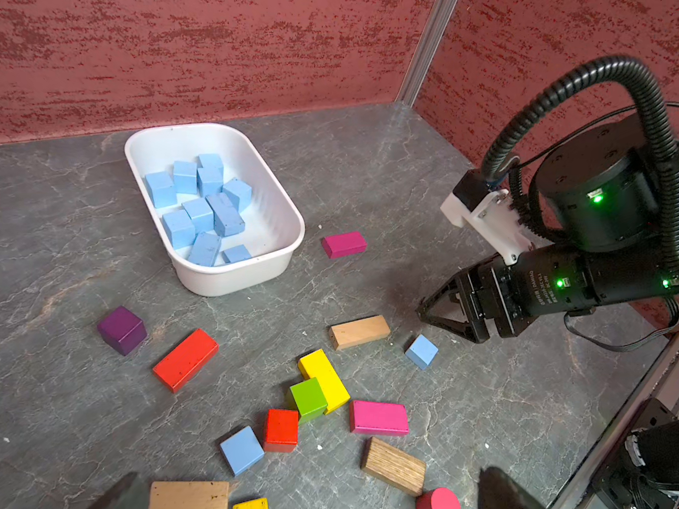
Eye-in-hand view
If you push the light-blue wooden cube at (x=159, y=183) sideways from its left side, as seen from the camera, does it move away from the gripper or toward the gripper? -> Toward the gripper
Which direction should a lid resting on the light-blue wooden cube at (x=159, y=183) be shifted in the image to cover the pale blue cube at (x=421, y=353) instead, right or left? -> Right
